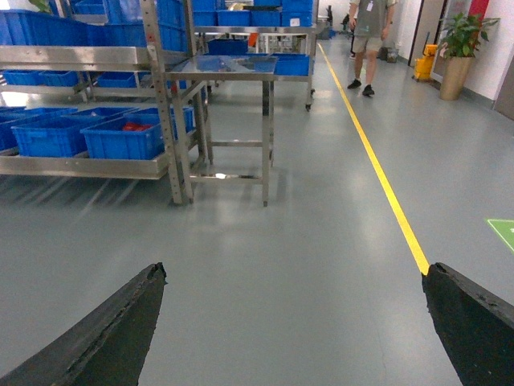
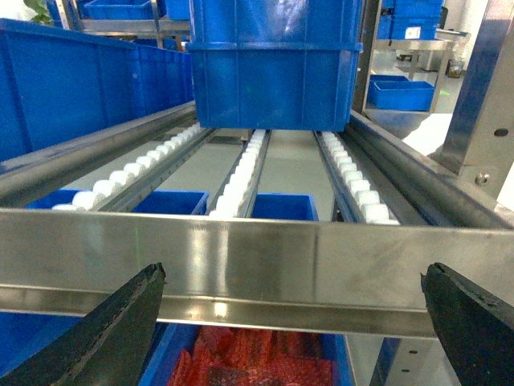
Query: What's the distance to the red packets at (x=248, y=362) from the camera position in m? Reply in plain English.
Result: Close to 0.66m.
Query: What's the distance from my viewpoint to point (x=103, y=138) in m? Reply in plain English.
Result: Looks like 0.49m.
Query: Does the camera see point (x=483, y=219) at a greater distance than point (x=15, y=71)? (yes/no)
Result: No
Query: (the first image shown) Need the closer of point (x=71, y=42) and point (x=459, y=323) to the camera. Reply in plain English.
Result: It's point (x=459, y=323).
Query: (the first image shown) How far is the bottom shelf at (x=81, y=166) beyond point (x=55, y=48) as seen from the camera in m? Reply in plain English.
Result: by 0.31m
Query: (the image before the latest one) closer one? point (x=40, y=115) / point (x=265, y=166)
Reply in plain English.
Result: Pretty sure it's point (x=265, y=166).
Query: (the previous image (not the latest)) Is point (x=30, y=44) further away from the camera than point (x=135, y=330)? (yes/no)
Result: Yes
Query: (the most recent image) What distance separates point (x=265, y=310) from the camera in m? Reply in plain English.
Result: Somewhere near 0.26m.
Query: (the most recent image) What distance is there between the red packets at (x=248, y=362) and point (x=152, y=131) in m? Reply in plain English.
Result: Approximately 0.51m.
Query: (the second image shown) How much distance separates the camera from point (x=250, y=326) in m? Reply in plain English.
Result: That's 0.26m.
